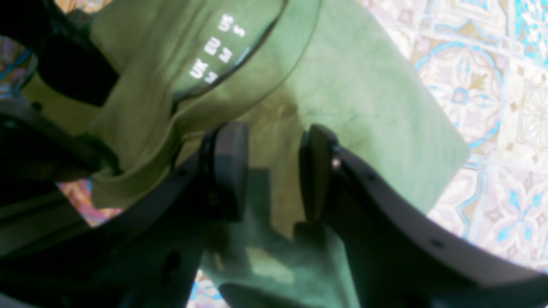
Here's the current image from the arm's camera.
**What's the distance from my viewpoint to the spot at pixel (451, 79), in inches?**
7.2

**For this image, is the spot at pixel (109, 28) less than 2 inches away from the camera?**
no

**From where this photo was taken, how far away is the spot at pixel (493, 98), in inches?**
7.3

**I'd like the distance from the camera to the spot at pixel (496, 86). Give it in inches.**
7.3

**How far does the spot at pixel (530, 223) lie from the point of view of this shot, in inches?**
7.7

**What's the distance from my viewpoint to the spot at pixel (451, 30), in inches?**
7.1

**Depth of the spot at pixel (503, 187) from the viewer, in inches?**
7.6

